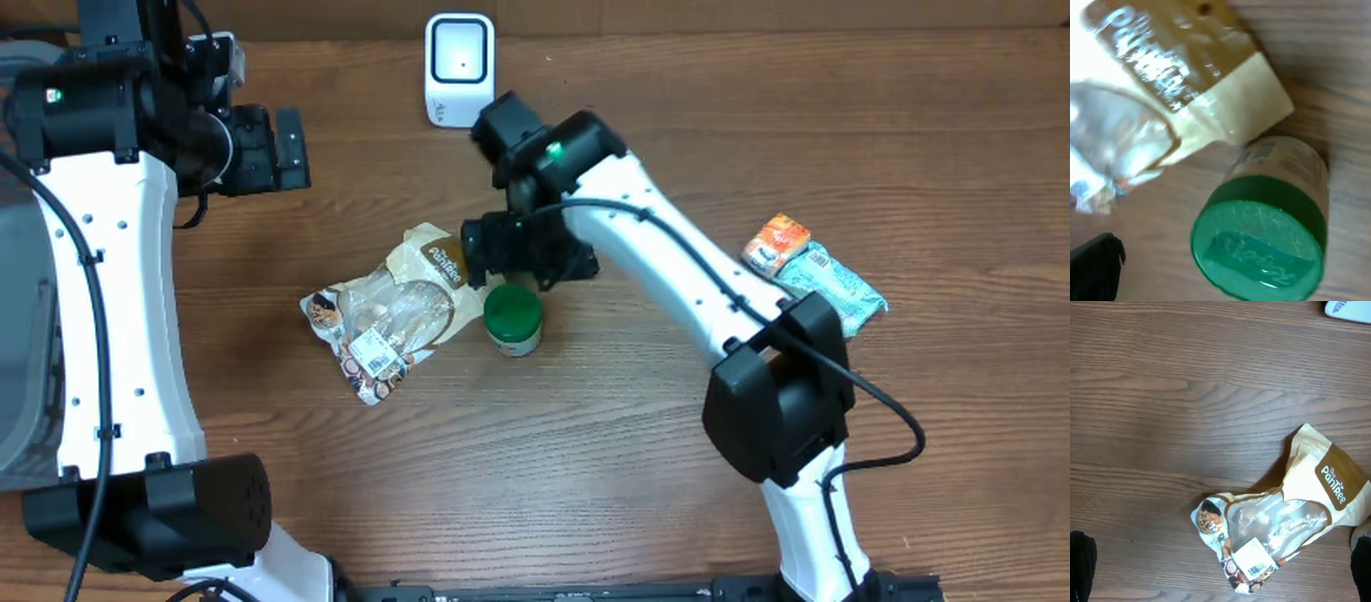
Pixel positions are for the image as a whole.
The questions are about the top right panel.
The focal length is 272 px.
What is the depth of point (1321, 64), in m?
0.166
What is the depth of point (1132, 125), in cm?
18.0
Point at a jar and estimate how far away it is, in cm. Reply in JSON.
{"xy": [1262, 226], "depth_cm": 11.7}
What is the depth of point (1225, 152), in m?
0.206
